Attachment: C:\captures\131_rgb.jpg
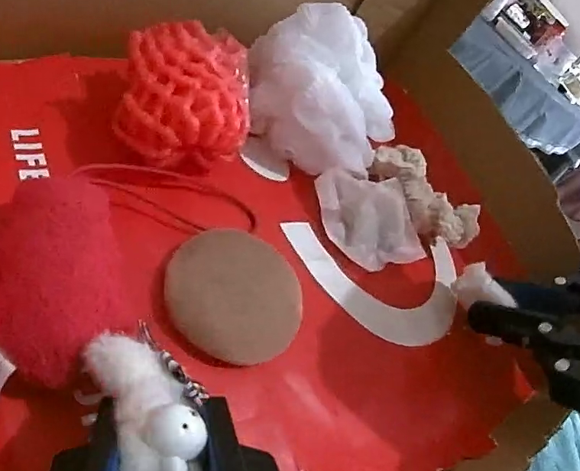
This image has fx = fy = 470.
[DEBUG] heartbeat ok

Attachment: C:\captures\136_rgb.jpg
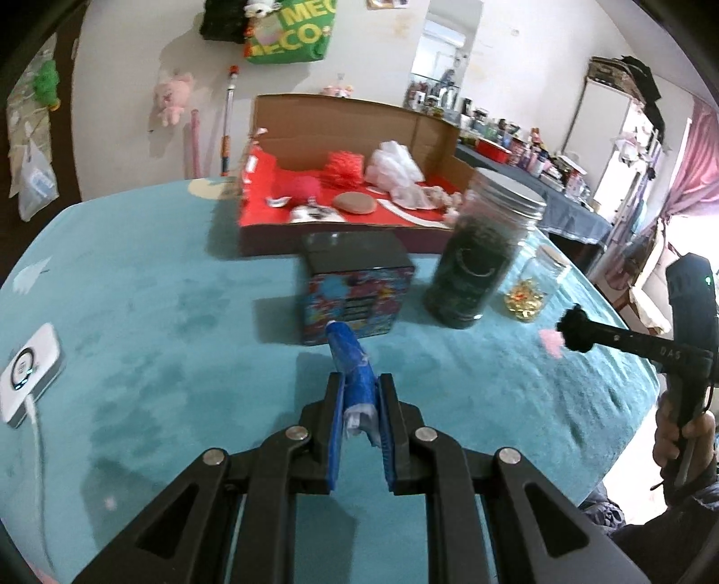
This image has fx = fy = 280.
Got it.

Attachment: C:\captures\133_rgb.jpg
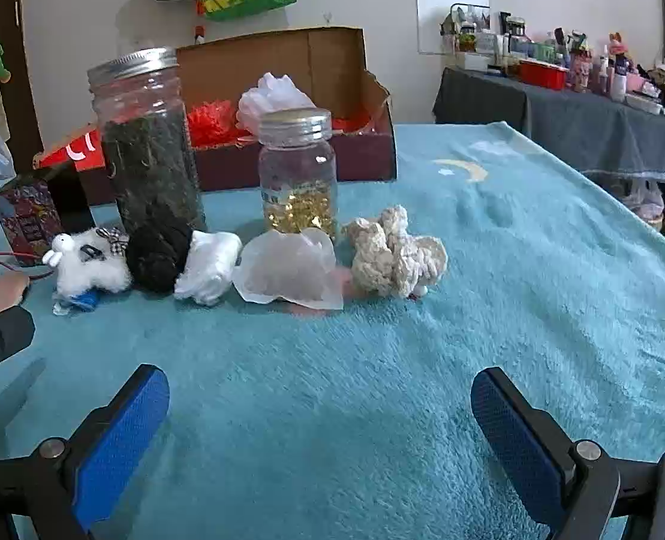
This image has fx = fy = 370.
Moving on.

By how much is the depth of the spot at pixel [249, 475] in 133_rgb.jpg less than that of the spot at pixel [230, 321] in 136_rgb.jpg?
8.4 centimetres
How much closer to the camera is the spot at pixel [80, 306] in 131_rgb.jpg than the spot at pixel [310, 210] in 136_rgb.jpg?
17.3 centimetres
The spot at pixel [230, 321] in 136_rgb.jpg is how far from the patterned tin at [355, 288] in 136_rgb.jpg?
9.8 centimetres
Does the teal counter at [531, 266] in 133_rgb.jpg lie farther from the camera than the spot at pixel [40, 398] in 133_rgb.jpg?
yep
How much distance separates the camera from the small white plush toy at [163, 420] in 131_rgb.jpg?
9.1 centimetres
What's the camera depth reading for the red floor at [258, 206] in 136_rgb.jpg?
26.3 centimetres
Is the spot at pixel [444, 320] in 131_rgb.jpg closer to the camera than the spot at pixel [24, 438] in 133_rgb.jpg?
nope
